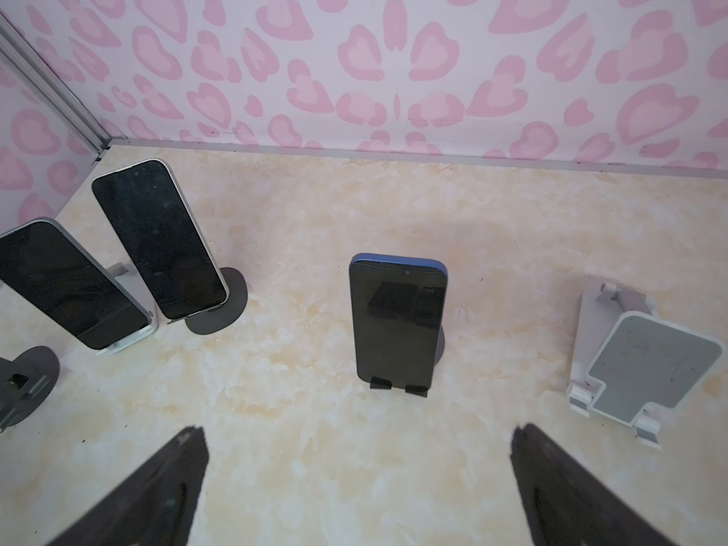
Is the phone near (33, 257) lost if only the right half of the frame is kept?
Yes.
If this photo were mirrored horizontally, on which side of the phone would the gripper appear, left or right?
Left.
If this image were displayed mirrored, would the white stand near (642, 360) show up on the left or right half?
Left.
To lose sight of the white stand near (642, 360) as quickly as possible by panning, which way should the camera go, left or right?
Left.
